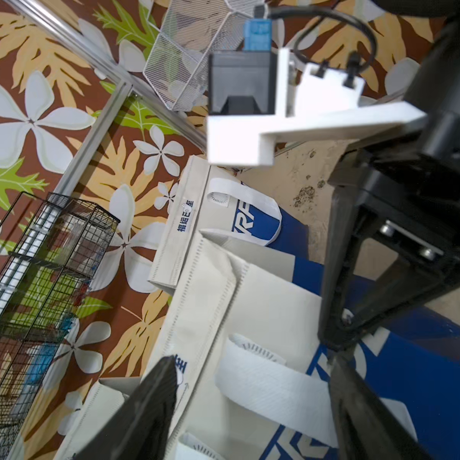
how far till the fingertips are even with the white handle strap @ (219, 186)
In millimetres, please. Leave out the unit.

288

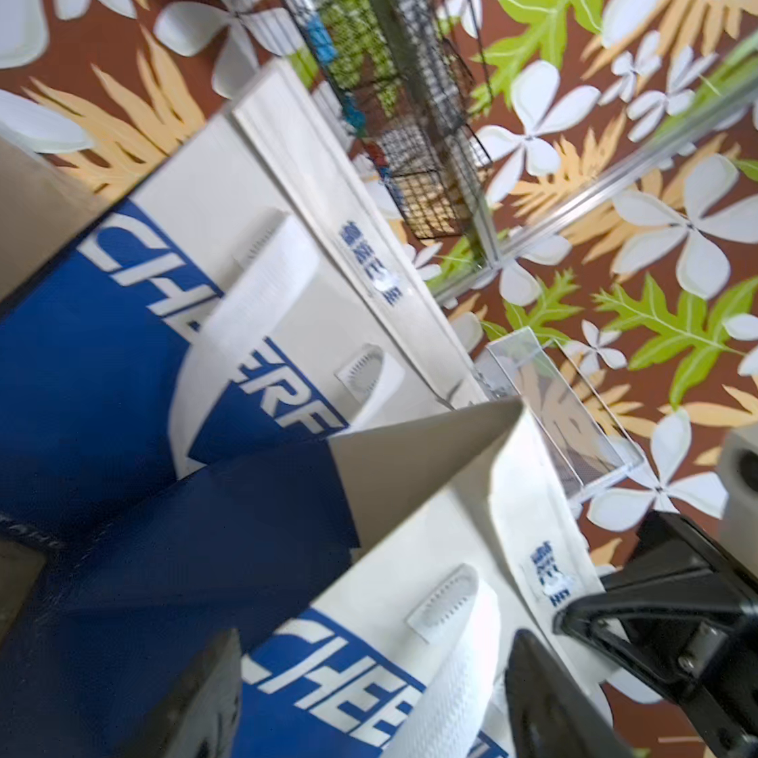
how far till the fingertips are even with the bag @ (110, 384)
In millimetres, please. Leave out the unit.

142

